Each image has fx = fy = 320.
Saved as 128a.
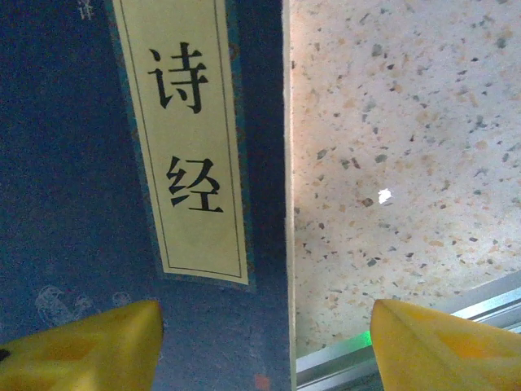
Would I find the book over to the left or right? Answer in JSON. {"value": "left"}
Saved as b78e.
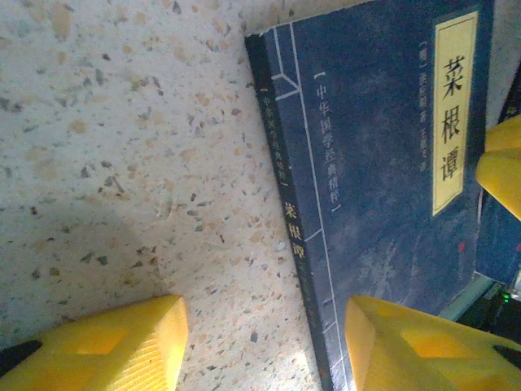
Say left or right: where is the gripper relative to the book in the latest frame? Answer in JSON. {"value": "left"}
